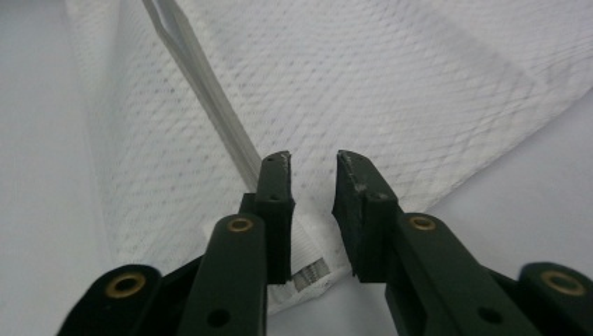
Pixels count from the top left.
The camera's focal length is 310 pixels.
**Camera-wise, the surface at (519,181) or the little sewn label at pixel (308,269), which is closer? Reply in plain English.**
Weighing the surface at (519,181) against the little sewn label at pixel (308,269) for camera distance, the nearer is the little sewn label at pixel (308,269).

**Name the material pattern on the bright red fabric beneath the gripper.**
The fabric is white, with a crisscross texture.

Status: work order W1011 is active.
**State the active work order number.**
The active work order is W1011.

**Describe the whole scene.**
A black two-fingered gripper reaches in from the bottom of the view over a white textured cloth or bag lying on a pale surface. A grey strip runs diagonally across the fabric, and a small tag with dark printing is partly visible between the gripper's jaws.

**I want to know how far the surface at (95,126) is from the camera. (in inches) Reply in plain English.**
The surface at (95,126) has a depth from the camera of 7.2 inches.

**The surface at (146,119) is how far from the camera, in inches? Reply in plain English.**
The distance between the lens and the surface at (146,119) is 6.6 inches.

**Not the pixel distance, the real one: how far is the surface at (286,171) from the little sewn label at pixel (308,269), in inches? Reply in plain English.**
Measured point to point, the surface at (286,171) and the little sewn label at pixel (308,269) are 1.3 inches apart.

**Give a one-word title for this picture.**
Gripper

